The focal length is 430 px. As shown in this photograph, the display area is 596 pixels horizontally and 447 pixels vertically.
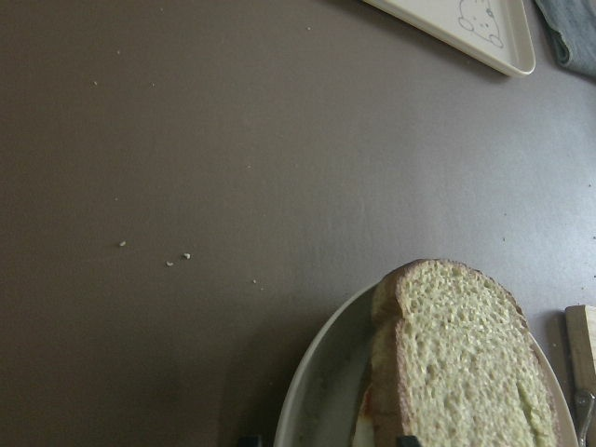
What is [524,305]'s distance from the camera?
0.27m

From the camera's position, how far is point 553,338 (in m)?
0.27

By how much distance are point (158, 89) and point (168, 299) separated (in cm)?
9.4

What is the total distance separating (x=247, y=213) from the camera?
196mm

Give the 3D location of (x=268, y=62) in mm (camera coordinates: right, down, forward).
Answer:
(-16, -86, 229)

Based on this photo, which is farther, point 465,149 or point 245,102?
point 465,149

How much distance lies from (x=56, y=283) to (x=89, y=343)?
2.4 centimetres

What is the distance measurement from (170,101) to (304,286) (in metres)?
0.10

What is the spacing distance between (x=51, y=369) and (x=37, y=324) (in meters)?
0.02

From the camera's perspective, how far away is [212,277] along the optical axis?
17.9 cm

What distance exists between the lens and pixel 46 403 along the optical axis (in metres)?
0.14

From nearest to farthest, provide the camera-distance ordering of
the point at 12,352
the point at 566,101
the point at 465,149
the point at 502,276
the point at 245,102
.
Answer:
the point at 12,352, the point at 245,102, the point at 502,276, the point at 465,149, the point at 566,101

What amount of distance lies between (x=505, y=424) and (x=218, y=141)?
0.569 ft

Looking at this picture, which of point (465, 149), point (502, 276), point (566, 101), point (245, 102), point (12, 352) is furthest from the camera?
point (566, 101)

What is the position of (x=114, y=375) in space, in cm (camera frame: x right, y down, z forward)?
(-6.5, 5.3, 15.2)

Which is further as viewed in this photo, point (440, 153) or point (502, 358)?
point (440, 153)

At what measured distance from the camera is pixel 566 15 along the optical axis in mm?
426

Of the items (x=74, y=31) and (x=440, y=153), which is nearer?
(x=74, y=31)

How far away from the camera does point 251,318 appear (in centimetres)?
18.2

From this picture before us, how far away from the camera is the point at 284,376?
0.18 meters

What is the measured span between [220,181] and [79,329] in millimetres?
82

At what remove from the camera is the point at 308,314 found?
7.66 inches

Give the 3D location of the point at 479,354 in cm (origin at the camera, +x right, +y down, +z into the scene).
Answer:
(7.6, 5.4, 18.3)
